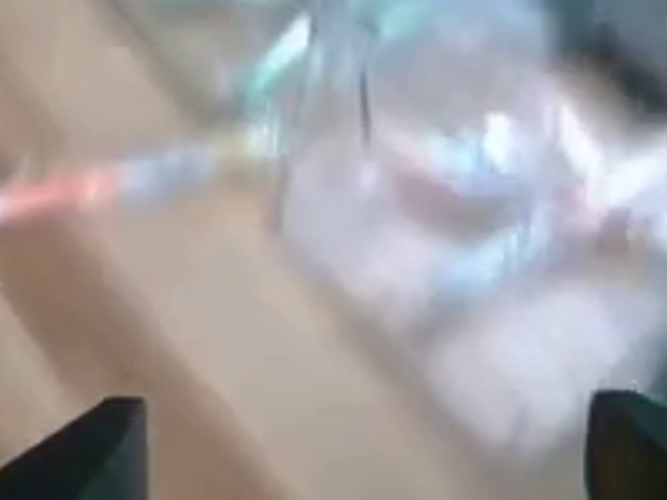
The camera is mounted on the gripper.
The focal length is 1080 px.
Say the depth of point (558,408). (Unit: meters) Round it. 0.40 m
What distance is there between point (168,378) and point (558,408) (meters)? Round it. 0.14 m
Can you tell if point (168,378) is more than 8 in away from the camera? Yes
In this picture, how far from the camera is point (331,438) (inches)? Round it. 14 in
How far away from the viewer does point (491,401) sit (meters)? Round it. 0.39 m
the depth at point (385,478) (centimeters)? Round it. 35 cm
